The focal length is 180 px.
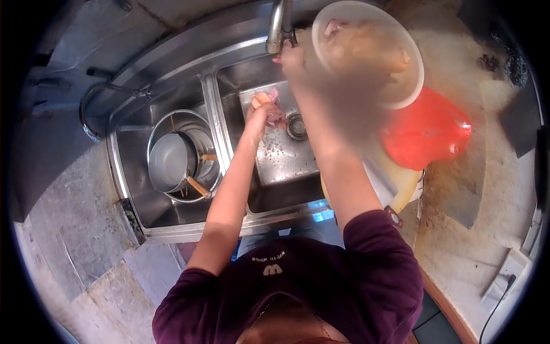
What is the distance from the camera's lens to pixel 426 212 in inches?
18.06

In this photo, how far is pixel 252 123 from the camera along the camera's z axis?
38.8 centimetres

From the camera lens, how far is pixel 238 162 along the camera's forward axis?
37.7 centimetres

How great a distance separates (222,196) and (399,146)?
45.3 centimetres

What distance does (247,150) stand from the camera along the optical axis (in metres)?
0.387

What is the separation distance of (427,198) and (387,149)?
0.929 feet

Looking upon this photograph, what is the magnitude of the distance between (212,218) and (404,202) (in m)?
0.560

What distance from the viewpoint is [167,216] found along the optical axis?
728 millimetres

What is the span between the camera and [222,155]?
1.575ft

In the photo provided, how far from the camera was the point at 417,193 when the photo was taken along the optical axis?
0.468 meters

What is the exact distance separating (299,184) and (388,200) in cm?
40.5

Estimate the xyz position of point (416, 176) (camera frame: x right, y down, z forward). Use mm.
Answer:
(447, 19, 447)

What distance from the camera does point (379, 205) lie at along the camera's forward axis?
9.04 inches

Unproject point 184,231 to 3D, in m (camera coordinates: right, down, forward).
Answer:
(-0.342, 0.221, 0.541)

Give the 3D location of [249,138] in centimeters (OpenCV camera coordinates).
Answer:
(-6.8, -7.3, 39.0)

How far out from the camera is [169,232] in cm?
54.2
